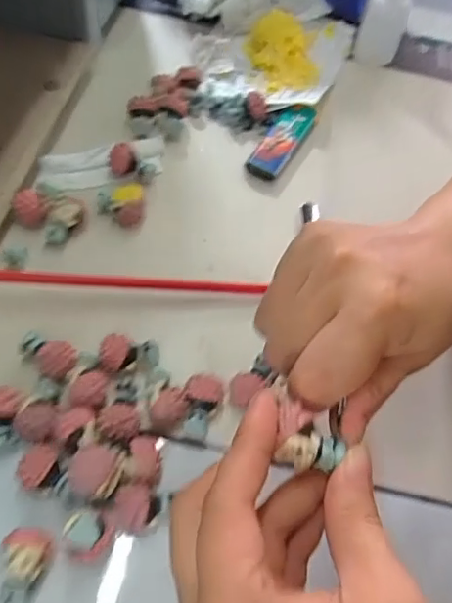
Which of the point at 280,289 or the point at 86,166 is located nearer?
the point at 280,289

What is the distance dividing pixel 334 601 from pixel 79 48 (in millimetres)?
392

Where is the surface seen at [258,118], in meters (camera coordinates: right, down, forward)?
(0.023, -0.129, 0.405)

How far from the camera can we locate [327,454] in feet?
0.612

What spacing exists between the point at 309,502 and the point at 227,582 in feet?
0.161

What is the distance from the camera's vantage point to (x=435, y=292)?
209 mm

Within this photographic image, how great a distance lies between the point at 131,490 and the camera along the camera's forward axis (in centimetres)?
25.1

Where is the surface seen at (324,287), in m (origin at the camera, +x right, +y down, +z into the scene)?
(0.035, -0.005, 0.205)

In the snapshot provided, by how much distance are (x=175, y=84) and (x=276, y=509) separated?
0.311m

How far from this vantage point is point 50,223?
1.077 ft

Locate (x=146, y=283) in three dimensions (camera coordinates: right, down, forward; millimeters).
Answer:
(-43, -10, 313)

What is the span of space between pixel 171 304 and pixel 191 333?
0.066ft

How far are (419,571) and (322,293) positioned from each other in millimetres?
148

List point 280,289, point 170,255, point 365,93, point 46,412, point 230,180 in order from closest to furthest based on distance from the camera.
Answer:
point 280,289 → point 46,412 → point 170,255 → point 230,180 → point 365,93

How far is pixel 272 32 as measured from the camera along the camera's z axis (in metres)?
0.443

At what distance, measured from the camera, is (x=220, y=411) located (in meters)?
0.284

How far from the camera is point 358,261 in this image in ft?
0.670

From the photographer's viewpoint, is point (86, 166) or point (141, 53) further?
point (141, 53)

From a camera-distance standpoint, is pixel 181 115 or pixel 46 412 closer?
pixel 46 412

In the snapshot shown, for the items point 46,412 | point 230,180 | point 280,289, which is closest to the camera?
point 280,289

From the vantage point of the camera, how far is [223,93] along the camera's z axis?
422 millimetres

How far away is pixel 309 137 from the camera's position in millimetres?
398

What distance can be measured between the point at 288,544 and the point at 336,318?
0.077m
